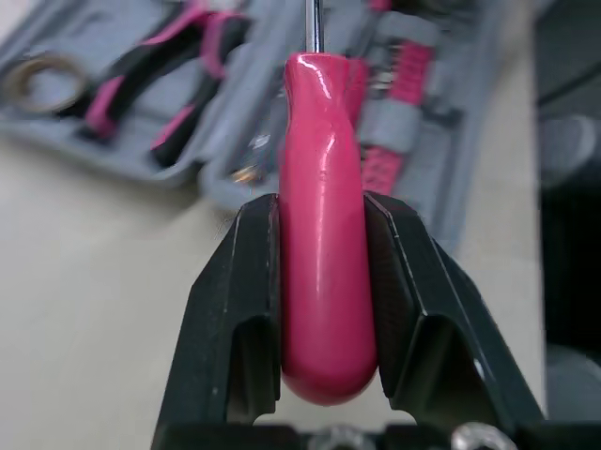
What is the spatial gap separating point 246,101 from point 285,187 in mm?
138

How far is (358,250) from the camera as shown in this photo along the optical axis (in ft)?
0.25

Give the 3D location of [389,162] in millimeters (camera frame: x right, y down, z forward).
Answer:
(44, -32, 187)

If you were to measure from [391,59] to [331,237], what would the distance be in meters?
0.19

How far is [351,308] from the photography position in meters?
0.07

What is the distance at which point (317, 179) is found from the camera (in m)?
0.08

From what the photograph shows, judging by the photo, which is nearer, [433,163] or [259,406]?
[259,406]

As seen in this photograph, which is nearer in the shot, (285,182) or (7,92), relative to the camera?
(285,182)

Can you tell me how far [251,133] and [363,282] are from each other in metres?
0.14

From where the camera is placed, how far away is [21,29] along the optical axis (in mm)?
252

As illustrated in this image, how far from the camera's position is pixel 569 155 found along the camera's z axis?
0.23m

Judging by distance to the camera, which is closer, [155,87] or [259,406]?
[259,406]

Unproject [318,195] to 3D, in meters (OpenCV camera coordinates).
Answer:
(0.004, -0.006, 0.080)

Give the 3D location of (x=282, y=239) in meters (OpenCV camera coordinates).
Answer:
(-0.004, 0.003, 0.080)

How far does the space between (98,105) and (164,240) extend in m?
0.09

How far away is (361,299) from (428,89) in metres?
0.18

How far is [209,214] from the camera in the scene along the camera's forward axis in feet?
0.60

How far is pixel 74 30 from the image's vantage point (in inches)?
9.95

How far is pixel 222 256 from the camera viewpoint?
0.07 metres

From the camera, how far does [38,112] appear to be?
21.3cm

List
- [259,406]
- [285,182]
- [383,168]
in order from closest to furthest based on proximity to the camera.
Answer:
[259,406] < [285,182] < [383,168]

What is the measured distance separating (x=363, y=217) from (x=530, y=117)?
19.4 cm

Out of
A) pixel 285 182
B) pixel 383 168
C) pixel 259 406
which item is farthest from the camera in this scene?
pixel 383 168
